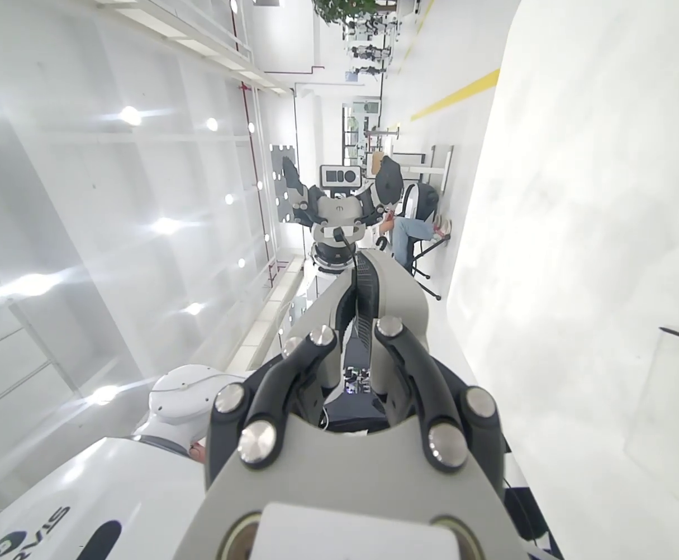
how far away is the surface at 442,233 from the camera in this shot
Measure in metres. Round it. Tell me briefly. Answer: The surface at 442,233 sits about 2.4 metres away.
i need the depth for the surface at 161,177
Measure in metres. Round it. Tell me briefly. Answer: 4.2 metres from the camera.
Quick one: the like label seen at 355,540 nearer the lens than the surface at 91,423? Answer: yes
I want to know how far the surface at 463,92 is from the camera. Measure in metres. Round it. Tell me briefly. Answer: 2.1 metres or so.
